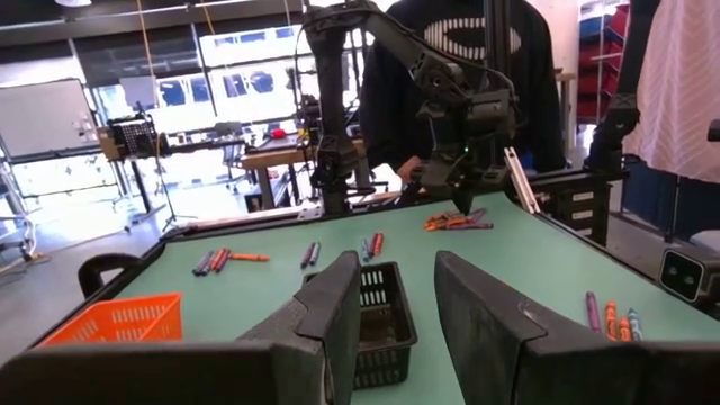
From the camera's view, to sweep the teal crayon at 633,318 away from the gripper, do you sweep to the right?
Yes.
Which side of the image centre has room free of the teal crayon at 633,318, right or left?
Left.
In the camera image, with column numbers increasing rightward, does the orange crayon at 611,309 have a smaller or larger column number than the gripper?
Larger.
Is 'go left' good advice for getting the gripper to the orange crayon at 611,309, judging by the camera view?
No.
